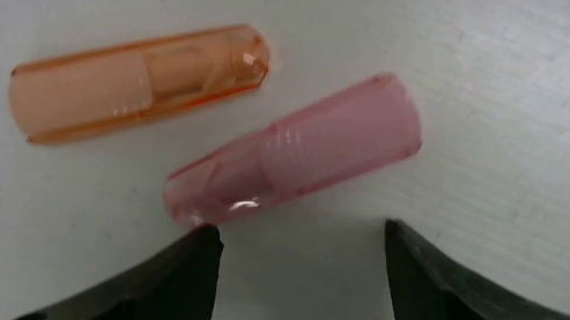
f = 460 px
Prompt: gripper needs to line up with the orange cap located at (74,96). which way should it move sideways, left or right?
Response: left

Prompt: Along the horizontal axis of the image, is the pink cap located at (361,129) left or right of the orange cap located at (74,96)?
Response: right

